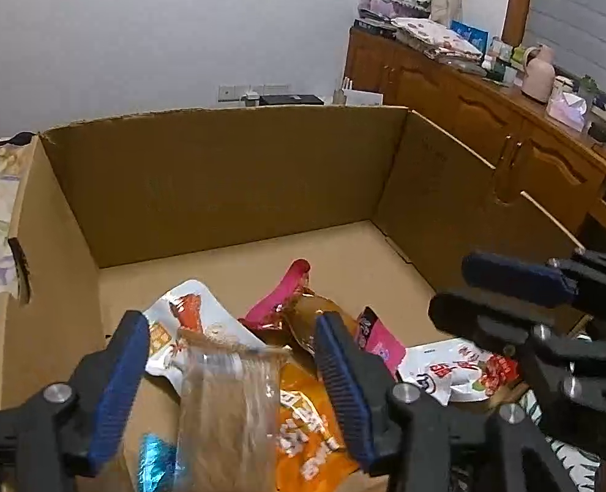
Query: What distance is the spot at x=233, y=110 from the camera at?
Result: I'd say 24cm.
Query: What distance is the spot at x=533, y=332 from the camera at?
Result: I'd say 11cm.
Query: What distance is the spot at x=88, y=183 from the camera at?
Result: I'd say 22cm.
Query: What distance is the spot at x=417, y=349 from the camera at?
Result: I'd say 27cm.
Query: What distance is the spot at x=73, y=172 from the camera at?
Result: I'd say 21cm.
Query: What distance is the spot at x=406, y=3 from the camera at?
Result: I'd say 167cm.
